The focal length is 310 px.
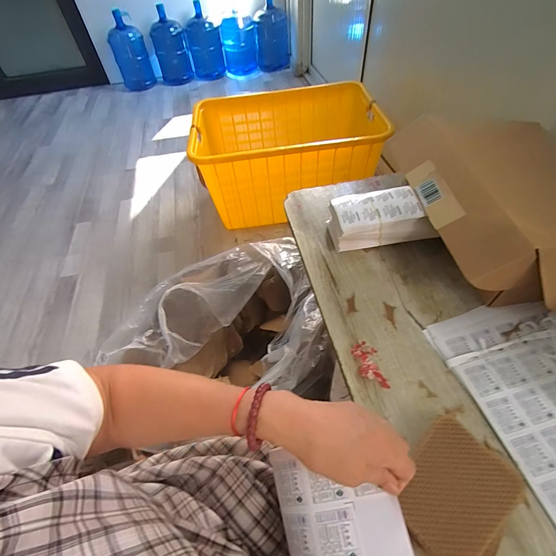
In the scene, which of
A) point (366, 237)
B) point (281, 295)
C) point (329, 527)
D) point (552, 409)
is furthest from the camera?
point (281, 295)

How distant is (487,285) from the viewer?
42.8cm

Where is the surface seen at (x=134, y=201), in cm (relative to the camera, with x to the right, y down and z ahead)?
(-77.1, -41.2, 168.2)

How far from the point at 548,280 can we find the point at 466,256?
0.096 metres

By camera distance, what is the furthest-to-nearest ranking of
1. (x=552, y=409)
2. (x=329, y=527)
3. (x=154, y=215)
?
(x=154, y=215) → (x=552, y=409) → (x=329, y=527)

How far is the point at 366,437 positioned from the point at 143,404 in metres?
0.204

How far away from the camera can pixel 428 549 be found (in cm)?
29.9

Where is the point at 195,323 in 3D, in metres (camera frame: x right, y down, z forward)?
(-0.208, 0.113, 0.784)

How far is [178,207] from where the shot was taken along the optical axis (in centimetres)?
163.4

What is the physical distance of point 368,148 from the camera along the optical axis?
44.96 inches

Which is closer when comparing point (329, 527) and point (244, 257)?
point (329, 527)

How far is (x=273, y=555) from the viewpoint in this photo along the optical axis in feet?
1.091

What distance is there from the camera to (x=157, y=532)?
219mm

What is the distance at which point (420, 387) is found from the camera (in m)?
0.418

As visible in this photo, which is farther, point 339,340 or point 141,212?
point 141,212

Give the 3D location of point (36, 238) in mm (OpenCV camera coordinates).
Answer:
(-1185, -193, 1533)

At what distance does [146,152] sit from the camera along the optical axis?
2140 millimetres

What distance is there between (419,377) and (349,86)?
1467 mm

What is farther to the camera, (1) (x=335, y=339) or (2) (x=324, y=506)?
(1) (x=335, y=339)

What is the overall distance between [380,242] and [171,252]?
107.6 centimetres

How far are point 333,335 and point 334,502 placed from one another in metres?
0.218

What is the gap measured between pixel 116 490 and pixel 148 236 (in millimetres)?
1389

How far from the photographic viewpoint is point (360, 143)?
113.8 cm
